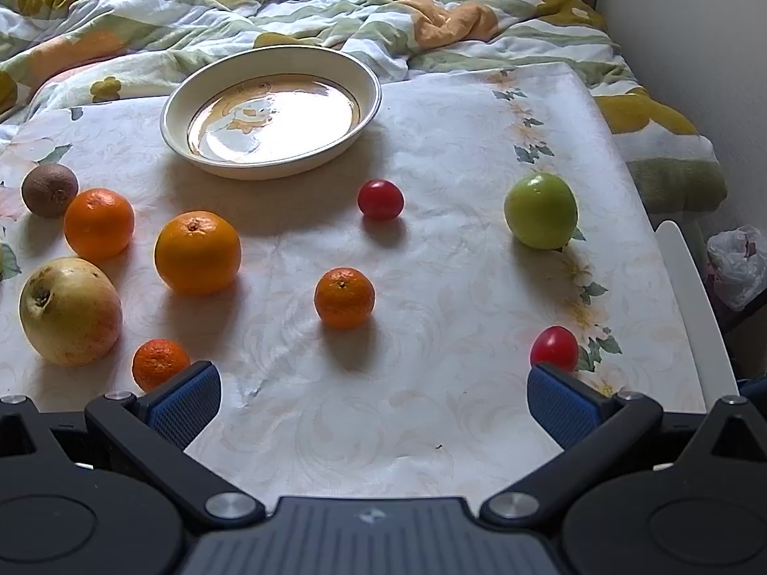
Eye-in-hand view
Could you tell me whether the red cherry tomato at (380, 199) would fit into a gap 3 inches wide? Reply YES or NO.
YES.
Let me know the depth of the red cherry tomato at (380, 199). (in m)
0.341 meters.
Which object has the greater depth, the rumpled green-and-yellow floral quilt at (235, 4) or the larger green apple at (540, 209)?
The rumpled green-and-yellow floral quilt.
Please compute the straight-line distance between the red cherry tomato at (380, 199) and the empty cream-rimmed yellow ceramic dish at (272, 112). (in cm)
16.5 centimeters.
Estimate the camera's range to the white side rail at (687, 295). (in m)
0.280 meters.
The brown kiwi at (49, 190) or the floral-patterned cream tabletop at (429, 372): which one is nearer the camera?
The floral-patterned cream tabletop.
